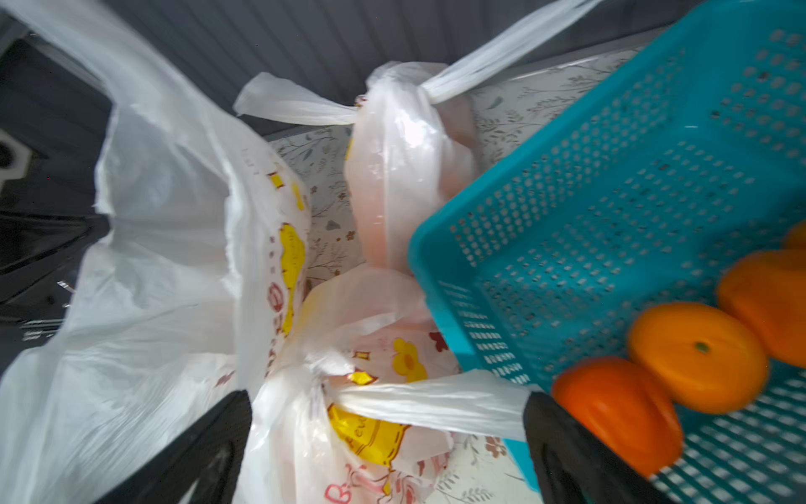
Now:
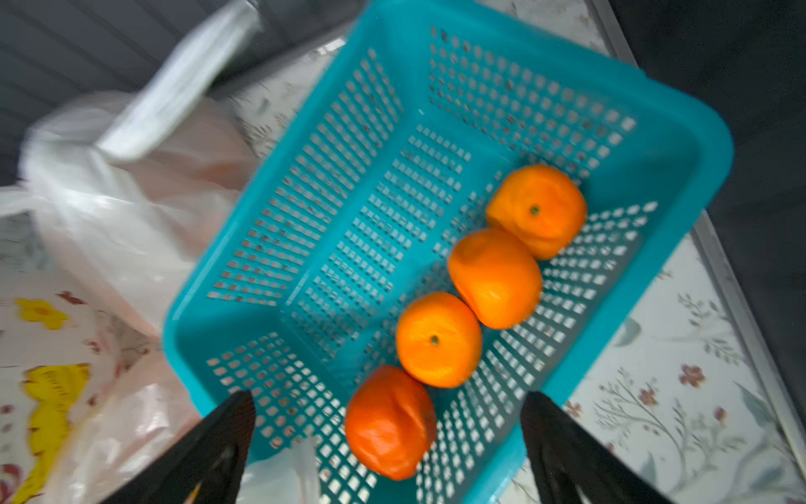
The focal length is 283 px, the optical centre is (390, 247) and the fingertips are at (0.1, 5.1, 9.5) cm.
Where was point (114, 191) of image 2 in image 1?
[428, 119]
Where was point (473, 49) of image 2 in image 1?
out of view
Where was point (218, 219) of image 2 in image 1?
[463, 172]
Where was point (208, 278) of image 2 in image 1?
[457, 213]
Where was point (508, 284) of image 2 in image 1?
out of view
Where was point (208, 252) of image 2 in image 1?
[464, 191]
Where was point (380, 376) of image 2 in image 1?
[613, 361]
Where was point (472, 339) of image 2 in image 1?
[760, 365]
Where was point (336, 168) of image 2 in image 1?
[571, 165]
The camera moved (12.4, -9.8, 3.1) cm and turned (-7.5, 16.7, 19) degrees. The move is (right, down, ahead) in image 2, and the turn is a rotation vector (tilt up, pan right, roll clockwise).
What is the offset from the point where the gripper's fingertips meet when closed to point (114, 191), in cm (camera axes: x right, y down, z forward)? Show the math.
In image 1: (428, 119)
Lens distortion: small
With the camera's turn undone = (428, 119) rotated by (7.5, -16.7, -19) degrees = (291, 76)
Parallax in x = 291 - 114 = 177 px
Pixels from centre = 291 - 390 = -99 px
Depth = (focal length * move right - pixels from centre * move ahead) / parallax = (283 * 12.4 - (-99) * 3.1) / 177 = (3509.2 - (-306.9)) / 177 = 3816.1 / 177 = 21.6 cm
Right of the camera ~ -21.1 cm
Down from the camera ~ -4.0 cm
From the fingertips = (right, down, depth) - fingertips = (-21.1, -4.0, 21.6) - (0.1, 5.1, 9.5) = (-21.2, -9.1, 12.1) cm
Would the fingertips close on that exact spot? no
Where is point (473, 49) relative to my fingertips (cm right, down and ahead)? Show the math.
In image 1: out of view, so can't triangulate
Estimated depth ~ 21.7 cm
Right of the camera ~ 6.4 cm
Down from the camera ~ -14.2 cm
From the fingertips = (right, down, depth) - fingertips = (6.4, -14.2, 21.7) - (0.1, 5.1, 9.5) = (6.3, -19.3, 12.2) cm
Would the fingertips close on that exact spot? no
